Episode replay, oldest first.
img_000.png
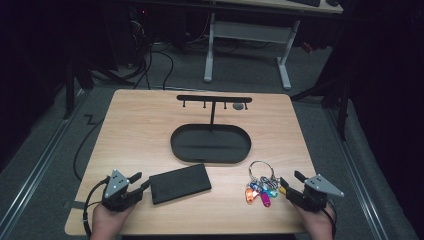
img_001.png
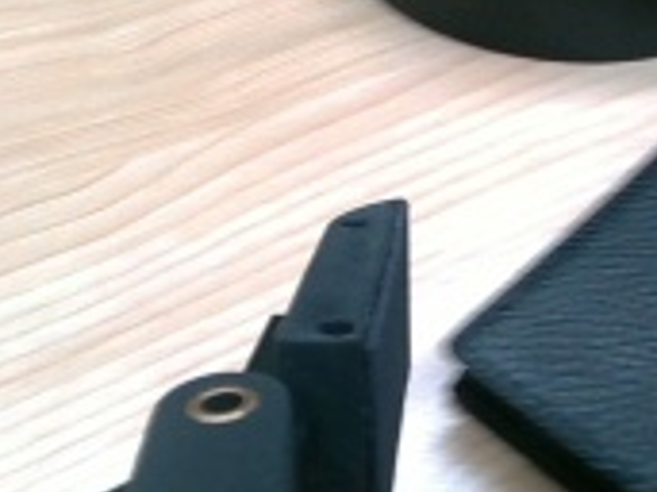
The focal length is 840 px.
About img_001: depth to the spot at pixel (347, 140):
21.8 centimeters
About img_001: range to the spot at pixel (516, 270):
18.3 centimeters
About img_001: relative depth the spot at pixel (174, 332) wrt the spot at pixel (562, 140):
-3.1 centimeters
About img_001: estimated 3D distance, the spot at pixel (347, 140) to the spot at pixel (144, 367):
7.9 centimeters
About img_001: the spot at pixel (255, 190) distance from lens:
20.8 centimeters
